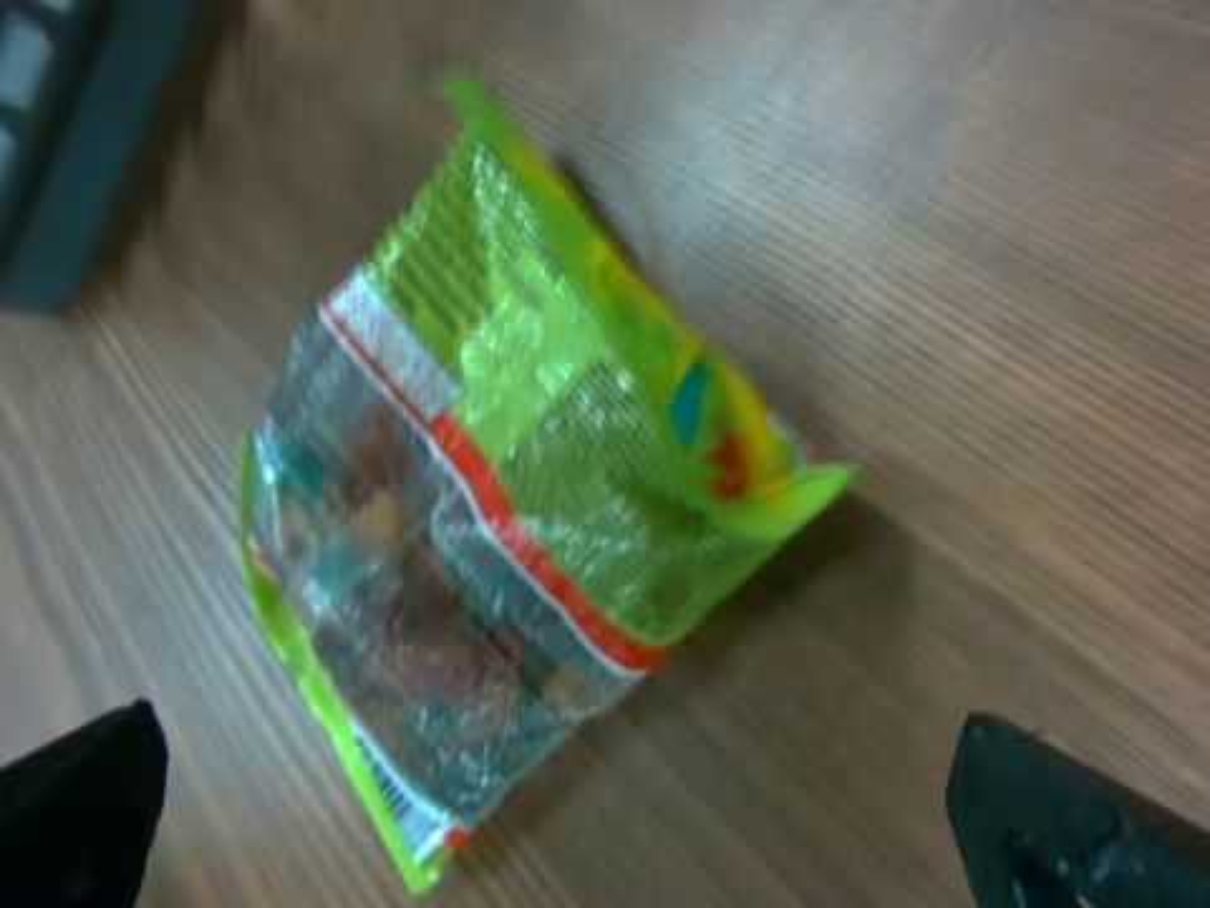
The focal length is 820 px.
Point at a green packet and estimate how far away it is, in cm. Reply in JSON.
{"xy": [533, 477], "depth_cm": 19.1}
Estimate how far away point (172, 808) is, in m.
0.29
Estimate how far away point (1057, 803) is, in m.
0.07
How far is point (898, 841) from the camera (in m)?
0.17
